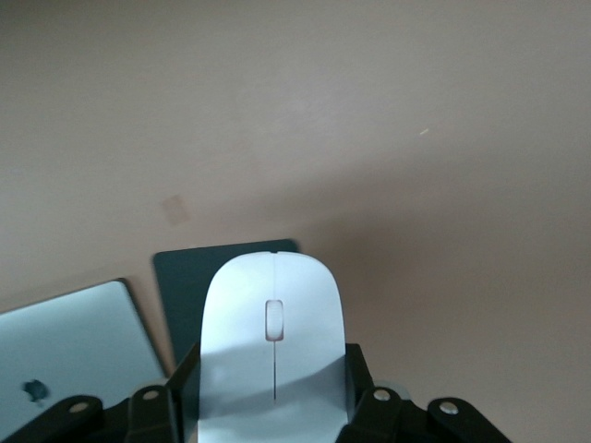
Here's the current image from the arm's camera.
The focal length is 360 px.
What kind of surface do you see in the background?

It is a plain, smooth, beige-grey surface.

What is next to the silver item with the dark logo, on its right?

A dark, flat object with rounded corners is next to it.

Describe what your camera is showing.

A white computer mouse is in front of your black gripper, with a dark flat object behind it and a silver device with a dark logo at the lower left, all against a plain pale surface.

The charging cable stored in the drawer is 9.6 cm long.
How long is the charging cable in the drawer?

The charging cable in the drawer is 9.6 cm long.

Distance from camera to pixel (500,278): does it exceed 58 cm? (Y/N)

N

